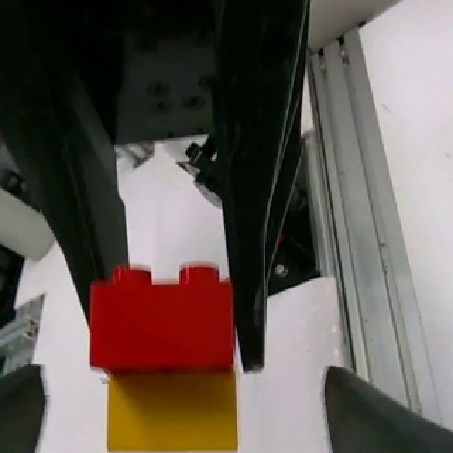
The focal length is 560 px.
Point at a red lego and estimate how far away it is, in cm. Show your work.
Pixel: (150, 325)
Edges: (91, 321), (232, 317)
Size in the image = √((232 - 91)² + (321 - 317)²) = 141 px
True size ≈ 3.1 cm
Distance = focal length × true size / size in the image = 560 × 3.1 / 141 = 12.3 cm
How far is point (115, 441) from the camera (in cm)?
12.8
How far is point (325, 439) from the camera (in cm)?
45.3
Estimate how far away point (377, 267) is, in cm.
50.9
